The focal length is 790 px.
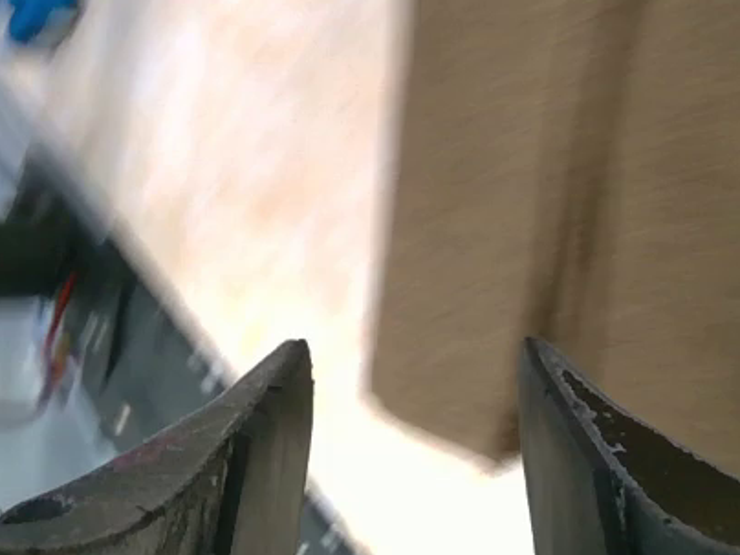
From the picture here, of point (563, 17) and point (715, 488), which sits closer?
point (715, 488)

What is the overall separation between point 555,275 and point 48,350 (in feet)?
1.48

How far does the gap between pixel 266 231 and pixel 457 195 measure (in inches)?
4.84

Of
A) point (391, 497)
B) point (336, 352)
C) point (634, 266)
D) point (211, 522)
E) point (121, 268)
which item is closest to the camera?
point (211, 522)

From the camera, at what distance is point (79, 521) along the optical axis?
0.229 feet

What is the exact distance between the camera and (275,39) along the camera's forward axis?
0.32 meters

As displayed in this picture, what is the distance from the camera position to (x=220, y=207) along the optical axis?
0.36m

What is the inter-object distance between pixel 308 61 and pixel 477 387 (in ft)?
0.47

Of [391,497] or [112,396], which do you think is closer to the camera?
[391,497]

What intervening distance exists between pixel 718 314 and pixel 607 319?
0.097ft

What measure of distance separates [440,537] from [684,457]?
0.590 ft

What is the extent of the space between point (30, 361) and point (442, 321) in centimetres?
47.1

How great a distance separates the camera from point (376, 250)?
0.27 m

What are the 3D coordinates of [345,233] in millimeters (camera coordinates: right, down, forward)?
(-8, -16, 289)

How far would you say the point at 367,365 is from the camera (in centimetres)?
27.3

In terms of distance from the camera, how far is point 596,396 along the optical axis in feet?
0.37

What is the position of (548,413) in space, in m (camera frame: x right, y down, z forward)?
(0.025, 0.019, 0.109)

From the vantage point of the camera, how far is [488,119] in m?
0.22

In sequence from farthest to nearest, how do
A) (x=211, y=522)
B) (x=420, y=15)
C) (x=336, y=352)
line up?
(x=336, y=352), (x=420, y=15), (x=211, y=522)

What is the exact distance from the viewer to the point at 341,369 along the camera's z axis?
0.30 metres

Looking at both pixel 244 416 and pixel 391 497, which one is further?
pixel 391 497

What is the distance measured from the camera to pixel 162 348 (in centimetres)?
42.3

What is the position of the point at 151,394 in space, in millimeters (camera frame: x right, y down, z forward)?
(-115, 62, 434)
